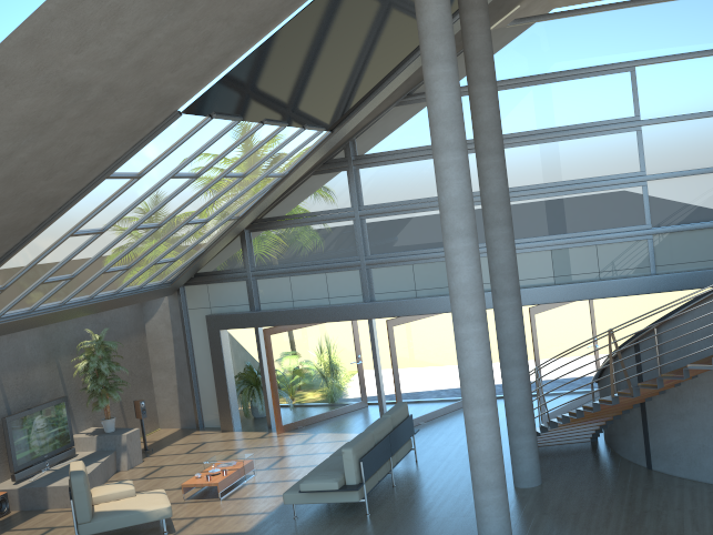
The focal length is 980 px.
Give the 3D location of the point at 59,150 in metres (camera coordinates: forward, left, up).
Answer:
(10.37, 3.06, 1.20)

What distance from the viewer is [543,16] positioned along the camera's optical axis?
52.7 ft

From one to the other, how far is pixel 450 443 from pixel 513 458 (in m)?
2.97

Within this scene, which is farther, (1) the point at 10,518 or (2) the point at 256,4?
(1) the point at 10,518

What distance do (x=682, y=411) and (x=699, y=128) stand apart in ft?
18.2

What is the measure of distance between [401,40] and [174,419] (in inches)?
386

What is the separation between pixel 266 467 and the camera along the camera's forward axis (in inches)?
623

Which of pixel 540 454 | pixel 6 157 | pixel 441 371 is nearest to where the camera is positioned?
pixel 6 157

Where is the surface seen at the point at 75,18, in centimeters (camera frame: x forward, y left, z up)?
(817, 227, 202)

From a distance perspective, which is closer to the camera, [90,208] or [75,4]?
[75,4]

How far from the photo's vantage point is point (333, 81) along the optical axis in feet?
44.9

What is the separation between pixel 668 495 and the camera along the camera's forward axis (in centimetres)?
1173

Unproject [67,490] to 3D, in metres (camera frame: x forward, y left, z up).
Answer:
(14.97, 4.34, -3.34)

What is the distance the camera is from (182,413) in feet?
65.5

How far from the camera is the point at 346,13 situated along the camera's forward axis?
11634mm

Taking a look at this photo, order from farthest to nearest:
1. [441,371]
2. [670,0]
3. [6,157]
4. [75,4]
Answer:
1. [441,371]
2. [670,0]
3. [6,157]
4. [75,4]

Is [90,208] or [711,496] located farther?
[90,208]

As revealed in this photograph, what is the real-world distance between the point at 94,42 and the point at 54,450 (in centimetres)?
951

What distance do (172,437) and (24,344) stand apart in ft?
12.5

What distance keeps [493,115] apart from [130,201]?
4875mm

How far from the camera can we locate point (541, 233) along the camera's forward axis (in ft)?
54.0

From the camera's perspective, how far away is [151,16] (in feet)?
29.2

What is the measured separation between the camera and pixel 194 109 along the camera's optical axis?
1148 centimetres
